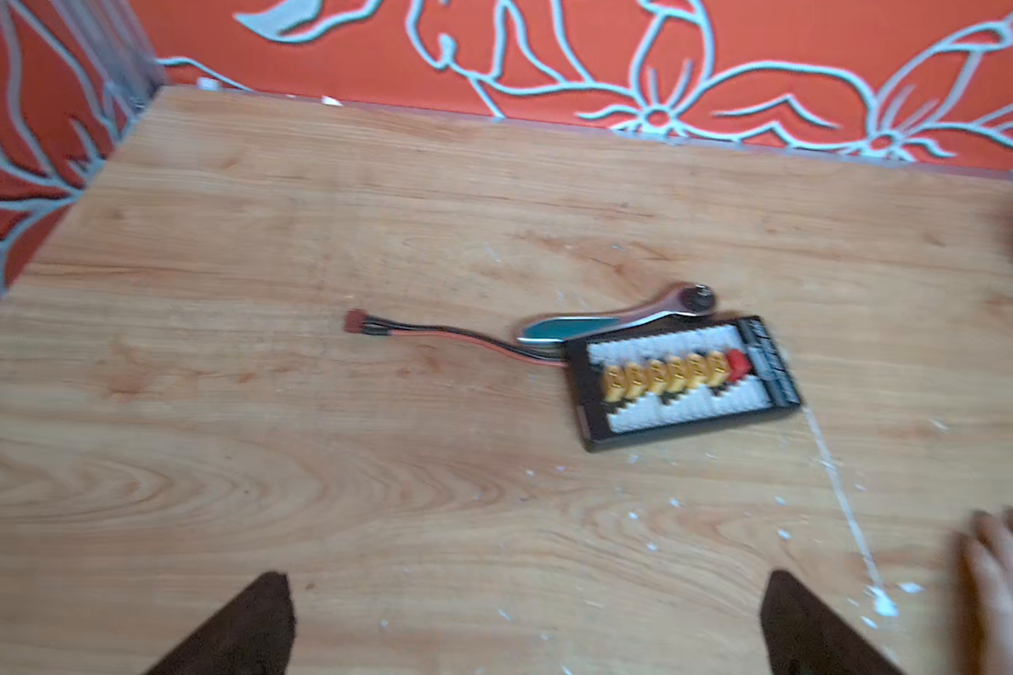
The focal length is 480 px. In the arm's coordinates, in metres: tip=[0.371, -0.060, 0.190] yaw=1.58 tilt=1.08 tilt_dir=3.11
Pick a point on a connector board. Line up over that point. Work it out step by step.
Connector board: at (664, 384)
Going straight down, the gripper lands at: (496, 645)
Error right in the image ≈ 0.098 m
Error up in the image ≈ 0.127 m
Image right, in the arm's axes = (cos(yaw), sin(yaw)) = (cos(1.58), sin(1.58)) = (-0.009, 1.000)
Image up, in the arm's axes = (-sin(yaw), cos(yaw)) = (-1.000, -0.009)
Move = error right × image right + error up × image up = 0.098 × (-0.009, 1.000) + 0.127 × (-1.000, -0.009) = (-0.128, 0.097) m
Goal = tip + move = (0.371, -0.060) + (-0.128, 0.097) = (0.243, 0.037) m
Length of the move = √((-0.128)² + 0.097²) = 0.161 m
Lined up before the move (within 0.02 m)? 0.161 ≥ 0.02, so no
